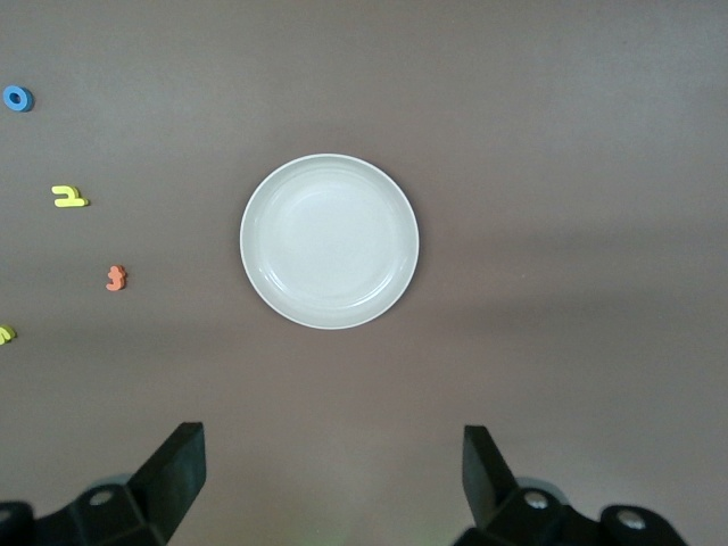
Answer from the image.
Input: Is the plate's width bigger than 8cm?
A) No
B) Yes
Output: B
